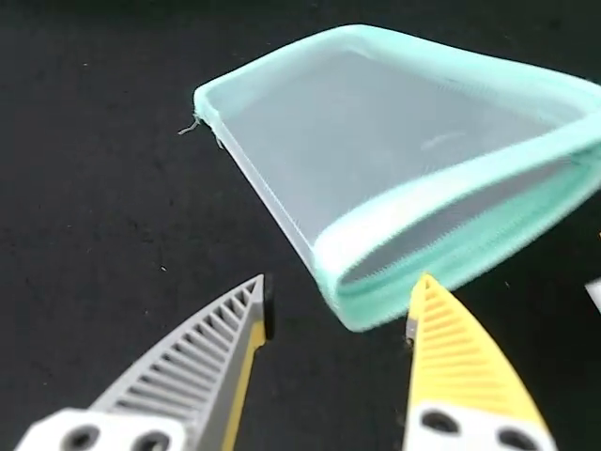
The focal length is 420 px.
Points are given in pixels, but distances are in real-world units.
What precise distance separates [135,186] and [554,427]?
0.316 meters

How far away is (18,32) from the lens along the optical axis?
1.352 feet

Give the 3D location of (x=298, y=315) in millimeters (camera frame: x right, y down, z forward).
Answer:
(-1, 59, 274)

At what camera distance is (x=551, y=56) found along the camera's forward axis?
302 millimetres

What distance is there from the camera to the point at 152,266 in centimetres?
30.4

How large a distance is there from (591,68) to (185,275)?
31.7 cm

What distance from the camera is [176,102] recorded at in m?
0.349

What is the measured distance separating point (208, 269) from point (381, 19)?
9.36 inches

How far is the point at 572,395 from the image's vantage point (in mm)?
231

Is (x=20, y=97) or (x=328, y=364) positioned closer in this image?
(x=328, y=364)

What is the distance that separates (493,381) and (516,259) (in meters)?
0.195

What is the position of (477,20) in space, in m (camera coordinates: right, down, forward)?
(0.135, -0.155, 0.323)

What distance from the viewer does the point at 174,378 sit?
3.66 inches

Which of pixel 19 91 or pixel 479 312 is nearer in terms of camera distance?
pixel 479 312

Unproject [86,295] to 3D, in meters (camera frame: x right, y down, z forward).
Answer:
(-0.153, 0.051, 0.306)

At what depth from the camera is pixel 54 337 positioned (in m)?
0.299

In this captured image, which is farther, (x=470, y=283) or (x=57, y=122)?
(x=57, y=122)

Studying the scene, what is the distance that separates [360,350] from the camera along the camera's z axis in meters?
0.260

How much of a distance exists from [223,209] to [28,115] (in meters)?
0.212

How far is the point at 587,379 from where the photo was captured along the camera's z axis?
232 millimetres
